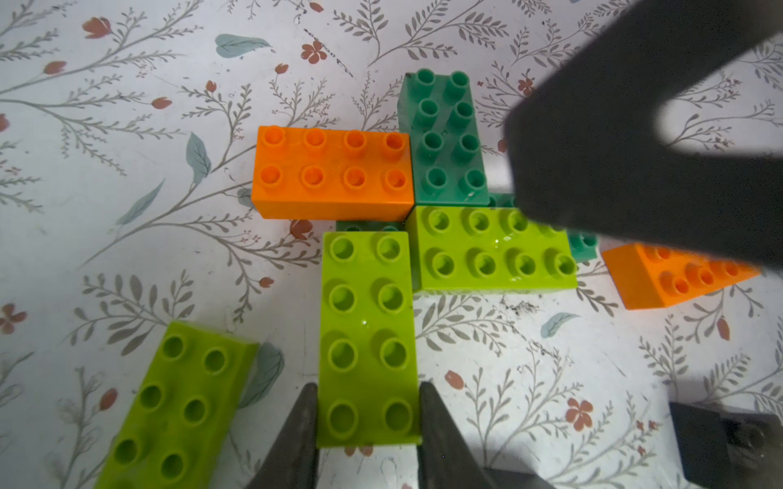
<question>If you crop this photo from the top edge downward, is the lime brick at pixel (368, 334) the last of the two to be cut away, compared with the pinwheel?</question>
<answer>Yes</answer>
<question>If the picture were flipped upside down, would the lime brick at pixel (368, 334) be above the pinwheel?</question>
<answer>Yes</answer>
